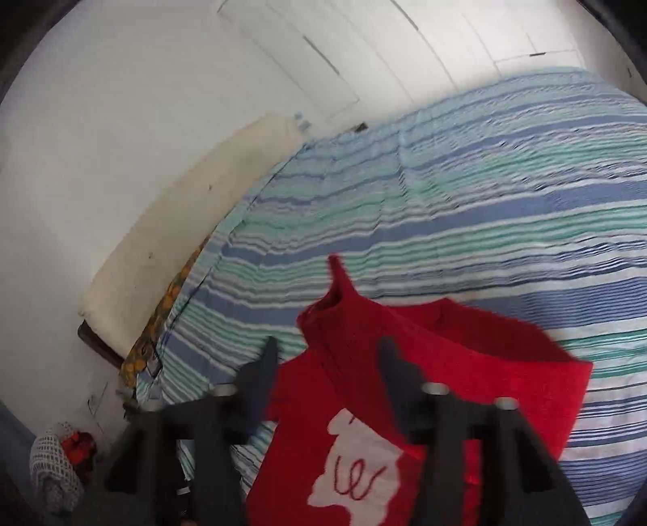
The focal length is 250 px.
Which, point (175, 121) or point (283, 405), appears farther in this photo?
point (175, 121)

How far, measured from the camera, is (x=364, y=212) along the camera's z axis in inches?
25.74

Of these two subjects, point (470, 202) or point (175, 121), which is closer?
point (470, 202)

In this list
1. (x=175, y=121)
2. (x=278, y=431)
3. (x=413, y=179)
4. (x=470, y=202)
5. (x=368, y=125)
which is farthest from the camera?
(x=368, y=125)

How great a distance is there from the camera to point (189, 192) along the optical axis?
98.7 cm

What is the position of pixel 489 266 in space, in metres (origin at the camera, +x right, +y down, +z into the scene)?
(0.229, -0.015, 0.300)

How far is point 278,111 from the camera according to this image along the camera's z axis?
1796mm

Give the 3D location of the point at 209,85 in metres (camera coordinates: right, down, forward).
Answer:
(-0.909, -1.462, 1.318)

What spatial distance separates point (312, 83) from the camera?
1711 millimetres

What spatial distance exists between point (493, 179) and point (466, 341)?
1.138 feet

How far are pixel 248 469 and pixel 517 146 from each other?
2.823ft

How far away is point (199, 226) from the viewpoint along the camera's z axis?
3.211ft

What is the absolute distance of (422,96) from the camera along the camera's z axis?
1473 millimetres

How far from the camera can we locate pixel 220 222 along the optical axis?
3.348 feet

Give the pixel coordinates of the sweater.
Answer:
(465,364)

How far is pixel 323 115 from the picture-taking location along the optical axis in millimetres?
1972

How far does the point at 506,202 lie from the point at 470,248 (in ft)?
0.399

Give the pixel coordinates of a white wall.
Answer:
(121, 121)

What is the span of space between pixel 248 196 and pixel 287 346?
0.867 m
